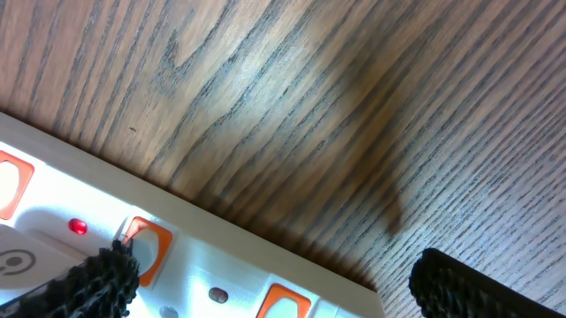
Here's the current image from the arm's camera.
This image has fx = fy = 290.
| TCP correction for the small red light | left: 2.8 in, up: 0.3 in |
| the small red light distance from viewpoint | 3.9 in |
